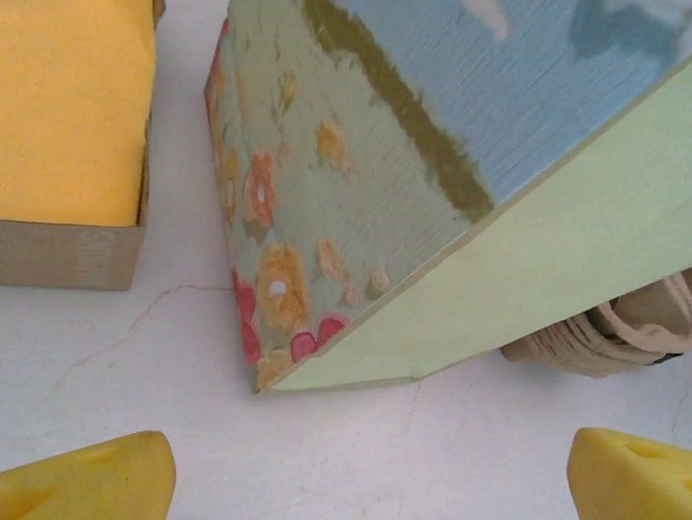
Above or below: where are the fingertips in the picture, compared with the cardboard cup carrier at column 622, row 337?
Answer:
Below.
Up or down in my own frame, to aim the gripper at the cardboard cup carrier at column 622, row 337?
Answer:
down
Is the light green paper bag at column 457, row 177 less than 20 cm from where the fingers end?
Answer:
Yes.
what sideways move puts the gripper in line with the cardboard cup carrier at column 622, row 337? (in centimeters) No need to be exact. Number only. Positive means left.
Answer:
-15
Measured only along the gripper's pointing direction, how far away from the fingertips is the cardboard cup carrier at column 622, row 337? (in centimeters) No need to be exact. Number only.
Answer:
15
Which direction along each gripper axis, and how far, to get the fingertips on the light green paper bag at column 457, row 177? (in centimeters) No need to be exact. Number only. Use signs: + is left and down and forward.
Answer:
[-2, -4, 6]
